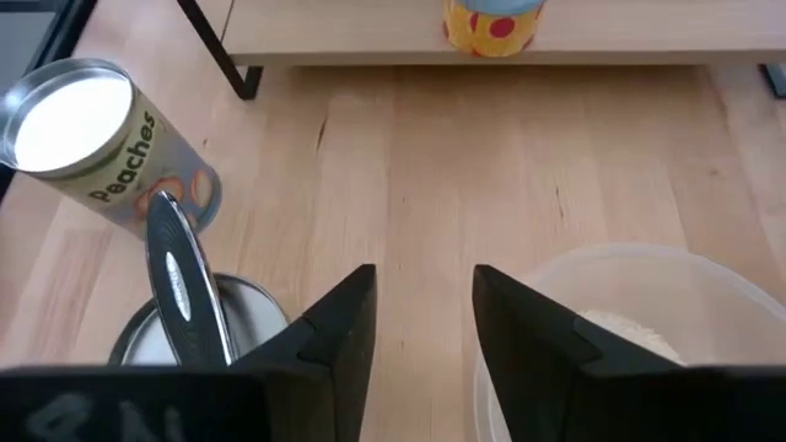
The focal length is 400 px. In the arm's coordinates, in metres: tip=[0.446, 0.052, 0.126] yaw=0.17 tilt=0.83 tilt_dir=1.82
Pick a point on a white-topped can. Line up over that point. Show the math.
White-topped can: at (91, 140)
Spot straight below the gripper: (430, 356)
Gap right in the picture ~ -0.154 m
Gap up in the picture ~ 0.081 m
Picture right, in the arm's axes = (cos(yaw), sin(yaw)) = (cos(0.17), sin(0.17)) = (0.986, 0.169)
Picture up, in the arm's axes = (-sin(yaw), cos(yaw)) = (-0.169, 0.986)
Move = gap right * picture right + gap up * picture up = -0.154 * (0.986, 0.169) + 0.081 * (-0.169, 0.986) = (-0.166, 0.054) m
New position = tip + move = (0.446, 0.052) + (-0.166, 0.054) = (0.280, 0.106) m
Length of the move = sqrt((-0.166)**2 + 0.054**2) = 0.175 m
Lined up already (within 0.02 m)? 0.175 >= 0.02, so no
